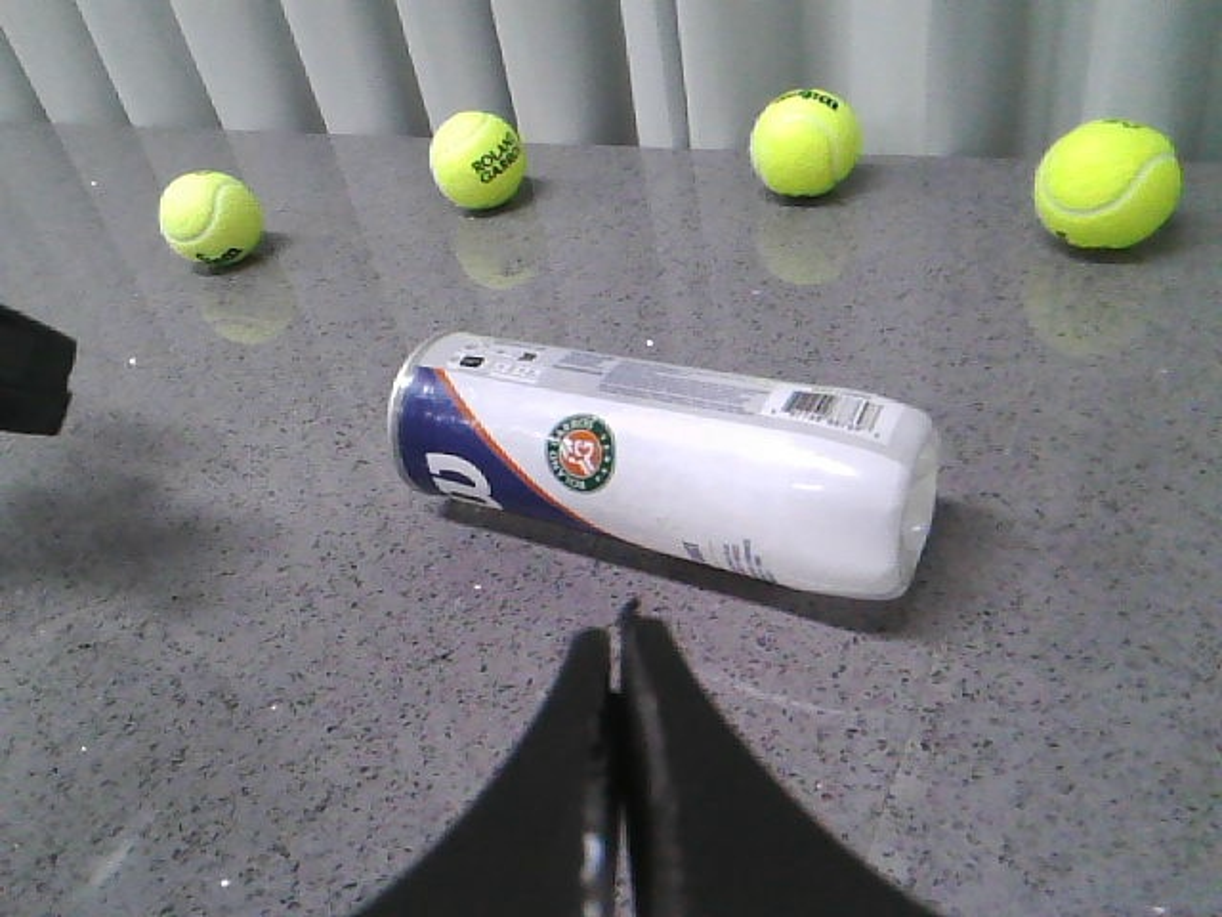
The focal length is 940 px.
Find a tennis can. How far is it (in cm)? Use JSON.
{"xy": [799, 486], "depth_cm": 30.5}
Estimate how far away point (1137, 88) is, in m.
0.567
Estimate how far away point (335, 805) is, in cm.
31.5
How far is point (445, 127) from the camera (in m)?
0.664
